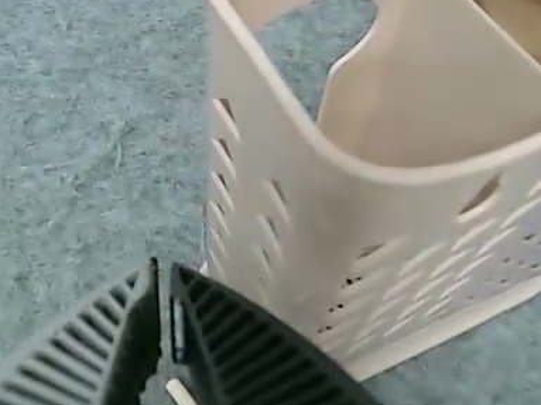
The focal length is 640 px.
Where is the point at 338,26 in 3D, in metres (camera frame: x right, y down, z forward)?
(0.036, -0.095, 0.341)

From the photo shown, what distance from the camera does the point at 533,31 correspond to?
0.155 m

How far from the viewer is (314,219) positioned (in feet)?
0.420

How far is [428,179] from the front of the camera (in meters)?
0.112

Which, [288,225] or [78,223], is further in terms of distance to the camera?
[78,223]

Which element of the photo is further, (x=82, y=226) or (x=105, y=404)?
(x=82, y=226)

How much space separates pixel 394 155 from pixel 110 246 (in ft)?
0.405

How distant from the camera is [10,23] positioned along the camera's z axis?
0.331 meters

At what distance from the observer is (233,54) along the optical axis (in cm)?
12.6

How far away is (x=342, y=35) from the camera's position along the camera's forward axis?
337 mm

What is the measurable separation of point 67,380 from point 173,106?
9.01 inches

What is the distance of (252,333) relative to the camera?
0.104 meters

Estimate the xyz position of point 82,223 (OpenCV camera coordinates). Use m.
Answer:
(-0.081, 0.009, 0.270)

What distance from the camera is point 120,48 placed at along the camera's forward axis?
326 millimetres

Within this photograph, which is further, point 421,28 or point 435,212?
point 421,28

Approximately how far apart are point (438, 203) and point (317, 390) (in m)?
0.049

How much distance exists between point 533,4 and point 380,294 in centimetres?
7.8
